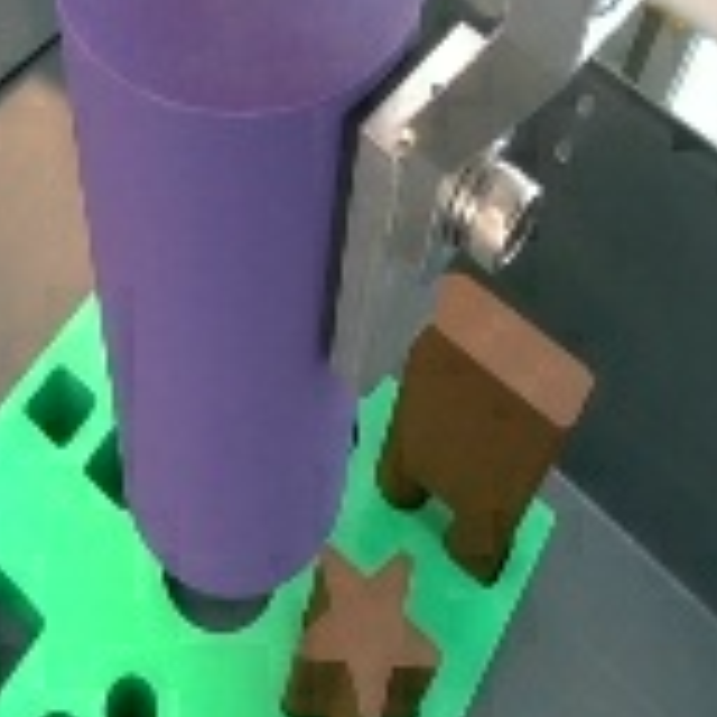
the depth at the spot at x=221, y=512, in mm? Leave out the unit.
159

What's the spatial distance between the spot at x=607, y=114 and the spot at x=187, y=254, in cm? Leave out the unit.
32.2

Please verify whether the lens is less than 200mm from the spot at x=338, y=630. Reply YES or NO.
NO

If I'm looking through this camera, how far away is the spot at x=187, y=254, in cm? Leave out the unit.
11.9

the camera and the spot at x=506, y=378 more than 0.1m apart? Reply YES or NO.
YES

